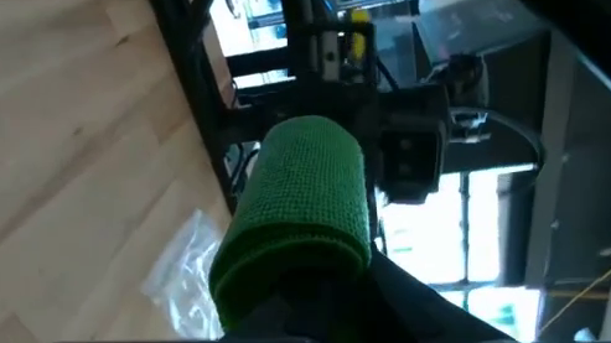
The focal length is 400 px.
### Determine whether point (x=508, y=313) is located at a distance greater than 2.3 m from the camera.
Yes.

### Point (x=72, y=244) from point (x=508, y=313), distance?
4.717 m.

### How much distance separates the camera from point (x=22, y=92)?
0.310 m.

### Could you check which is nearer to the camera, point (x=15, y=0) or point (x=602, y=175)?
Point (x=15, y=0).

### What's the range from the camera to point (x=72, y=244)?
0.334 m.

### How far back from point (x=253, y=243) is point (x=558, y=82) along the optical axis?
3.021 m.

